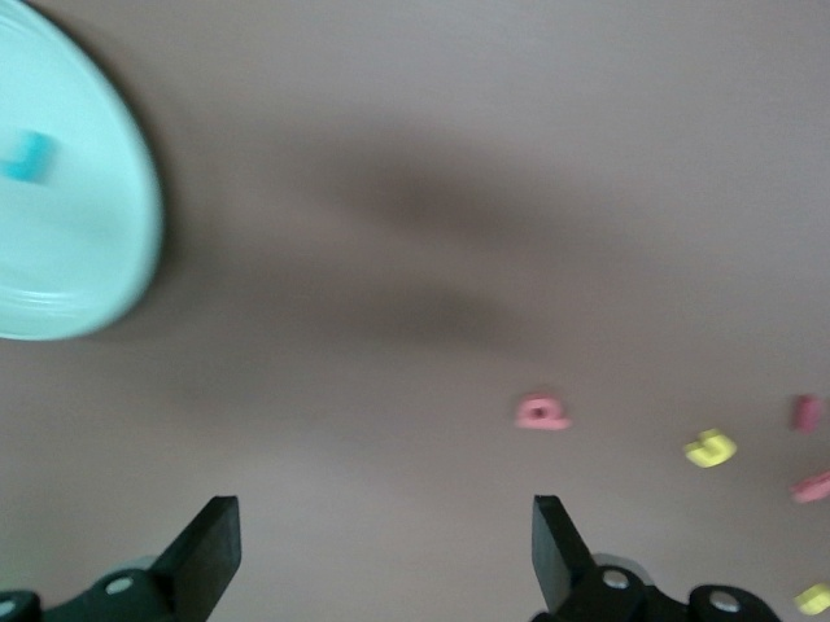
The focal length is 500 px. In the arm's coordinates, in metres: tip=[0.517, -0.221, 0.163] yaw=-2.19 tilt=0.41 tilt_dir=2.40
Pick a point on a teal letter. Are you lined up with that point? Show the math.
Teal letter: pixel (35, 157)
Spot straight below the gripper: (414, 286)
Gap right in the image ≈ -0.209 m
Gap up in the image ≈ 0.084 m
Image right, in the arm's axes = (cos(yaw), sin(yaw)) = (cos(-2.19), sin(-2.19)) = (-0.580, -0.814)
Image up, in the arm's axes = (-sin(yaw), cos(yaw)) = (0.814, -0.580)
Move = gap right · image right + gap up · image up = -0.209 · (-0.580, -0.814) + 0.084 · (0.814, -0.580) = (0.190, 0.121) m
Goal = tip + move = (0.517, -0.221) + (0.190, 0.121) = (0.707, -0.100) m
Length of the move = √(0.190² + 0.121²) = 0.225 m
Lined up (within 0.02 m)? 0.225 ≥ 0.02, so no
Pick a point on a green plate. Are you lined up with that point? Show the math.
Green plate: pixel (78, 248)
Spot straight below the gripper: (414, 286)
Gap right in the image ≈ -0.203 m
Gap up in the image ≈ 0.031 m
Image right, in the arm's axes = (cos(yaw), sin(yaw)) = (cos(-2.19), sin(-2.19)) = (-0.580, -0.814)
Image up, in the arm's axes = (-sin(yaw), cos(yaw)) = (0.814, -0.580)
Move = gap right · image right + gap up · image up = -0.203 · (-0.580, -0.814) + 0.031 · (0.814, -0.580) = (0.143, 0.147) m
Goal = tip + move = (0.517, -0.221) + (0.143, 0.147) = (0.660, -0.074) m
Length of the move = √(0.143² + 0.147²) = 0.205 m
Lined up (within 0.02 m)? 0.205 ≥ 0.02, so no
